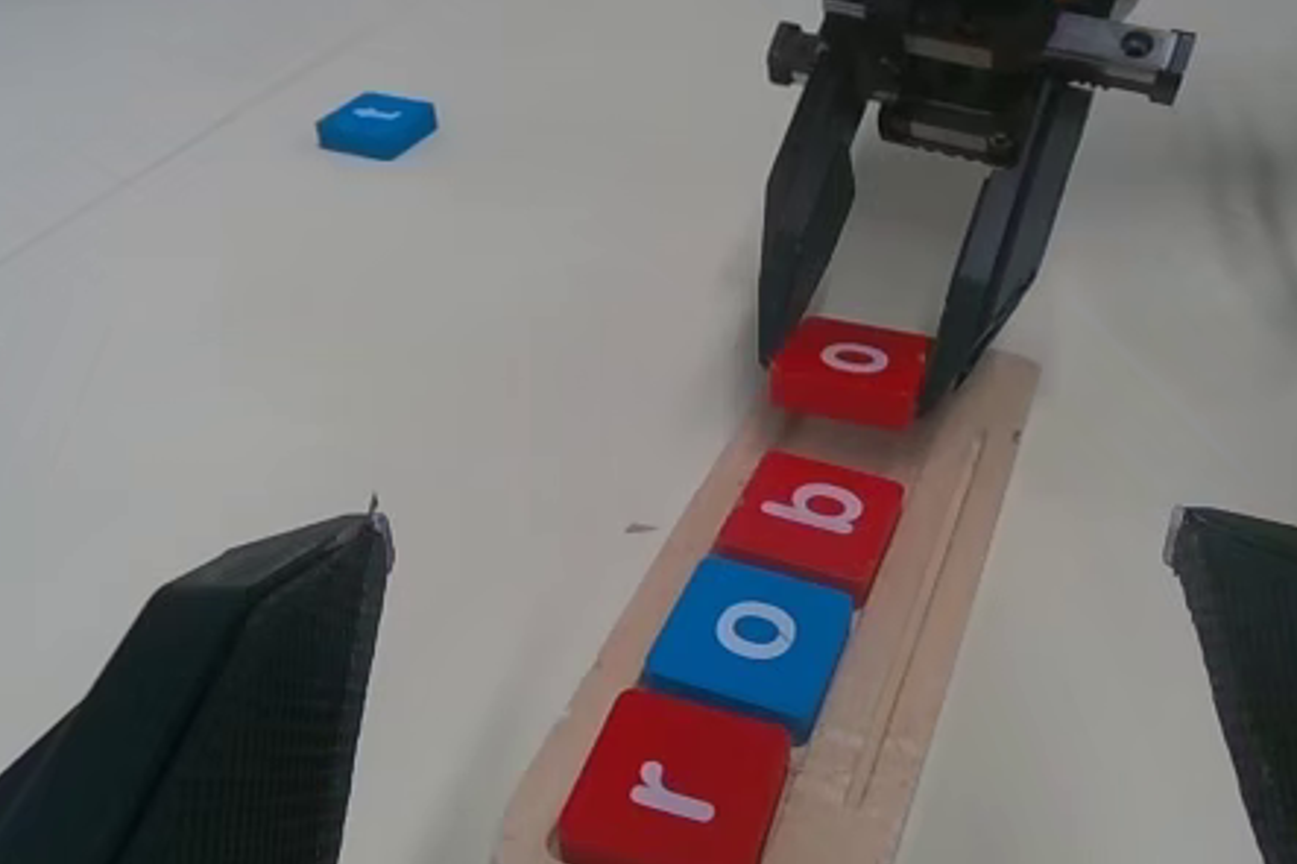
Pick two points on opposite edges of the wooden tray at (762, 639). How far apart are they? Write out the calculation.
Physical span ≈ 6.0 cm
Edge pixels: (631, 598), (944, 696)
Span in the image = √((944 − 631)² + (696 − 598)²) = 328 px
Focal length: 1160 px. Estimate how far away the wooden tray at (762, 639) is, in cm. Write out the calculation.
Distance from the camera = focal length × physical span ÷ span in the image = 1160 × 6.0 ÷ 328 = 21.2 cm
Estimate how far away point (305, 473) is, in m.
0.25
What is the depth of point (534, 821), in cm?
18.1
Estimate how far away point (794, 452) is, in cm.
25.1
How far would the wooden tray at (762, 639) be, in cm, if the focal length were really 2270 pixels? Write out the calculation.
Distance from the camera = focal length × physical span ÷ span in the image = 2270 × 6.0 ÷ 328 = 41.5 cm
